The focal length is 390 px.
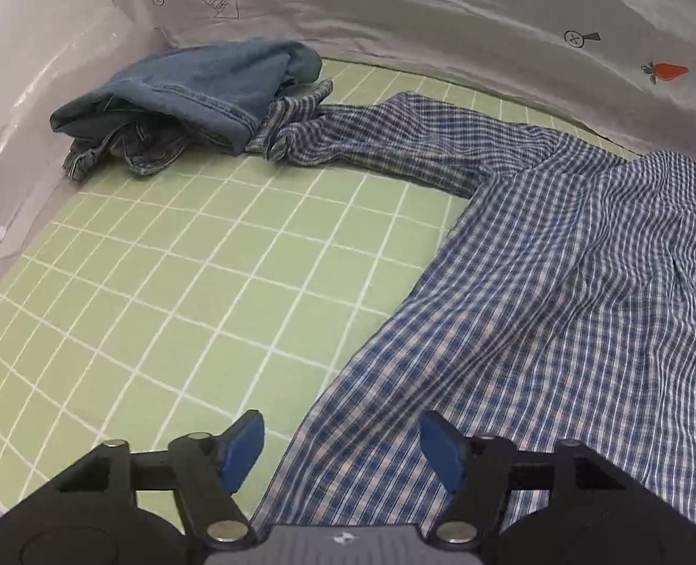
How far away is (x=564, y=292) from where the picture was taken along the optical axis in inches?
9.55

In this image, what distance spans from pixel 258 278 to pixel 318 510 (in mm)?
155

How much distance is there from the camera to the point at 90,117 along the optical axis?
318 millimetres

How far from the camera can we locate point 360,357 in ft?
0.663

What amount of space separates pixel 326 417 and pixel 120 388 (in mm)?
133

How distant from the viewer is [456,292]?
0.777ft

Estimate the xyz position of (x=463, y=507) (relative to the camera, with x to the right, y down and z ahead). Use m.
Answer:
(0.022, 0.042, 0.062)

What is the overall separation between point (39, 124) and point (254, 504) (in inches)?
19.90

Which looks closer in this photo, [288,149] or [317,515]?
[317,515]

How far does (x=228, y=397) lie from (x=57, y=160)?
427 mm

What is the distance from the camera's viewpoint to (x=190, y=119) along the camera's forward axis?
1.022 ft

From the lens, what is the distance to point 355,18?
49.9 centimetres

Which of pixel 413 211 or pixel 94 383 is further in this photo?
pixel 413 211

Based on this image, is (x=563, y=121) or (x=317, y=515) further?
(x=563, y=121)

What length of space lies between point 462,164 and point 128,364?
300 millimetres

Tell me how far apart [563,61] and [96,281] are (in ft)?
1.994

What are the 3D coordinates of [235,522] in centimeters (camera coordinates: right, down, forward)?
(-2.0, 4.2, 5.7)

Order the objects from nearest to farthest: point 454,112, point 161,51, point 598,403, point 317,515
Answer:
point 317,515
point 598,403
point 454,112
point 161,51

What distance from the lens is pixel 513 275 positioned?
0.774 ft

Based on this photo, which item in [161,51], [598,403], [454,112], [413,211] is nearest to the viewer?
[598,403]

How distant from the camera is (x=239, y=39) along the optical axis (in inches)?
22.71

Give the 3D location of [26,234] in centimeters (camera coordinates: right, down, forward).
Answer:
(-33.3, -6.2, 29.9)

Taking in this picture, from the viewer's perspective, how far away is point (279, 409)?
0.203 meters
